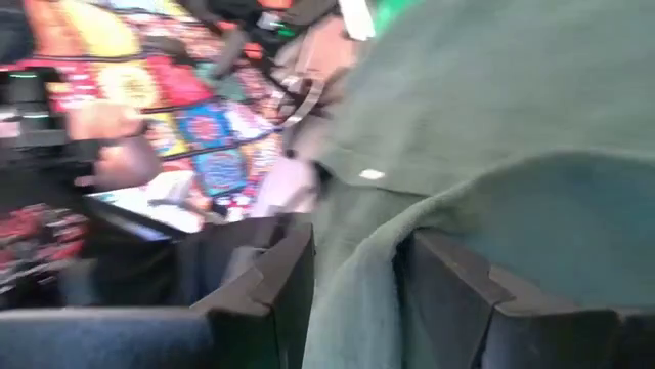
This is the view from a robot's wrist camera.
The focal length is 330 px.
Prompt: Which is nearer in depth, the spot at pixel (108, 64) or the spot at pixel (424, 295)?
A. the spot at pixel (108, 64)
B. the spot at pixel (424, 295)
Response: B

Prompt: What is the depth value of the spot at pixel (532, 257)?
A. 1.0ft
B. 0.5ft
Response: B

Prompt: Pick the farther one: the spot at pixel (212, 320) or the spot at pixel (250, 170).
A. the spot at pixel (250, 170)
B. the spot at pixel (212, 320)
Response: A

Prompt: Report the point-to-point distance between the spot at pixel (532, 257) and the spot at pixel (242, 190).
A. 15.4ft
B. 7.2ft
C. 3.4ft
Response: B

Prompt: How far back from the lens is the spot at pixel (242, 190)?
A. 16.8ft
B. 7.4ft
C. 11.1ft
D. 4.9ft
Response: B

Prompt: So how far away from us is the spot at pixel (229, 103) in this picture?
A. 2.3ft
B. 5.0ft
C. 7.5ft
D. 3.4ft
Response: C

